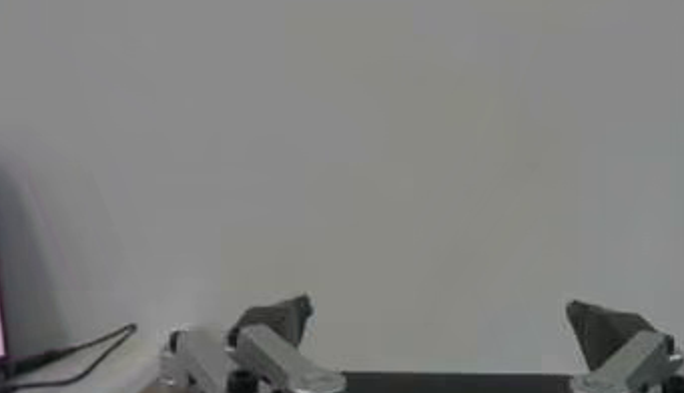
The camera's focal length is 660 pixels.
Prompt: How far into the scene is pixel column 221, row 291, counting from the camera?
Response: It's roughly 72.1 cm from the lens.

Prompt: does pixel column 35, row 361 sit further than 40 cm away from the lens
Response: Yes

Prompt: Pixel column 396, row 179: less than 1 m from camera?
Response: Yes

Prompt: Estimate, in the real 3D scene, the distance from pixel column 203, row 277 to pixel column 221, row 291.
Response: Straight line: 2.4 cm.

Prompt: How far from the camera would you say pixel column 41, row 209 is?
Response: Depth: 75.0 cm.

